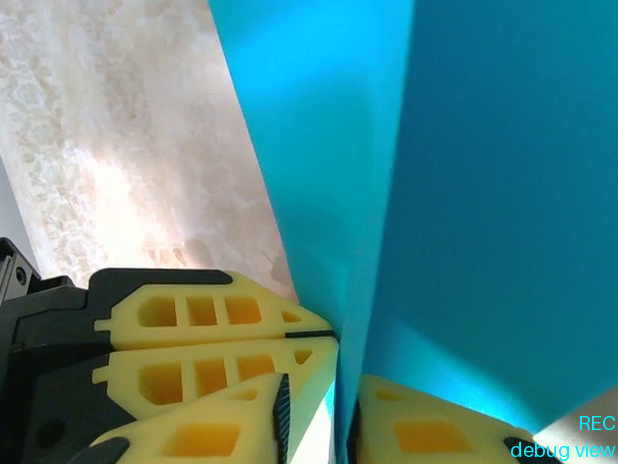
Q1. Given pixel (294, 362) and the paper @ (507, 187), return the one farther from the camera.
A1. pixel (294, 362)

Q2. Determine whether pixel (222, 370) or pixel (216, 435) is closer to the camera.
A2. pixel (216, 435)

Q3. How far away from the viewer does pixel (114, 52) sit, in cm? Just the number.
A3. 19.5

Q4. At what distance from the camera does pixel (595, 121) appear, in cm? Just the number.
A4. 6.7

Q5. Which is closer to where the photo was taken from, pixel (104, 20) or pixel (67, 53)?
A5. pixel (104, 20)

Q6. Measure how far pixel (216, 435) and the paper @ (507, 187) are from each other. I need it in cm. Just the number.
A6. 6.9

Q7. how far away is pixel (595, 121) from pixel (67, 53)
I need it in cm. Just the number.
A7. 26.9

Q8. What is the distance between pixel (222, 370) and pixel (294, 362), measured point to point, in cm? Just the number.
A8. 1.9

